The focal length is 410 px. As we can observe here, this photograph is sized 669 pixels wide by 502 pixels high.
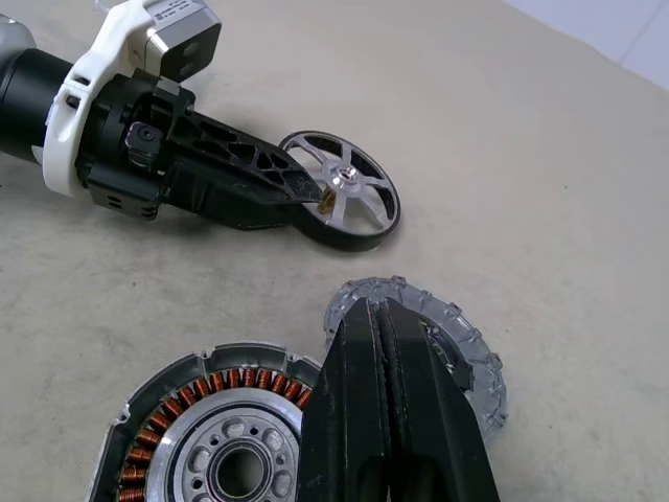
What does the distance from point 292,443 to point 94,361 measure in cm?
9.4

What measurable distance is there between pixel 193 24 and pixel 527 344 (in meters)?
0.231

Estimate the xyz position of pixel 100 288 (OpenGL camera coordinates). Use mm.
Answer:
(-110, -18, -195)

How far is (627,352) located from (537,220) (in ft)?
0.340

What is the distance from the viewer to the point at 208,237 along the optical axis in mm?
227

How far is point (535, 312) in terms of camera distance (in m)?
0.232

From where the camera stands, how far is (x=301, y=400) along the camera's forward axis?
154 mm

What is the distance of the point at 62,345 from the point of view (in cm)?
17.4

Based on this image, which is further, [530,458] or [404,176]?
[404,176]

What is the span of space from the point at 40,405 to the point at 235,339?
0.079 metres

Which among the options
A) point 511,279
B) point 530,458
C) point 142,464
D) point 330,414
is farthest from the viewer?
point 511,279

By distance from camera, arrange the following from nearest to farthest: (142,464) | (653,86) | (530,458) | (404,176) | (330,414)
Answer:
(330,414), (142,464), (530,458), (404,176), (653,86)

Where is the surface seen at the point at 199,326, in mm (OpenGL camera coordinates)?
(-61, -35, -191)

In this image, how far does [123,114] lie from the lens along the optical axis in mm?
165

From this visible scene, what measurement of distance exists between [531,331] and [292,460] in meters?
0.152

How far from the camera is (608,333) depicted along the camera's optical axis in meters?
0.231

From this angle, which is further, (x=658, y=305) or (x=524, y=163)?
(x=524, y=163)

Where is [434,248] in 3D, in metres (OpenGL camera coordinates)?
(0.064, 0.002, -0.253)

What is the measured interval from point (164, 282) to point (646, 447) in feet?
0.796

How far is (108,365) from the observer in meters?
0.172

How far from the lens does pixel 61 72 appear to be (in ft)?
0.546

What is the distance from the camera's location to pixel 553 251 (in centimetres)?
26.9

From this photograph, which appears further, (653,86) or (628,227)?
(653,86)
